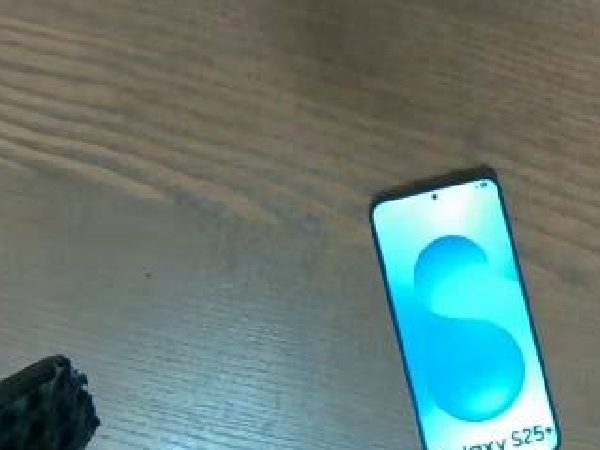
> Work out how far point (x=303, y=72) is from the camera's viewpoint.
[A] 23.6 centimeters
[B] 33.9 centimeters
B
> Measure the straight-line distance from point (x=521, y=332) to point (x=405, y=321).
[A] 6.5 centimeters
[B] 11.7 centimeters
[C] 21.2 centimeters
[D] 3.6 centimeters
A
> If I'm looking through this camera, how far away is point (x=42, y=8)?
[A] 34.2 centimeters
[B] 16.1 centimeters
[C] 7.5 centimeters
A
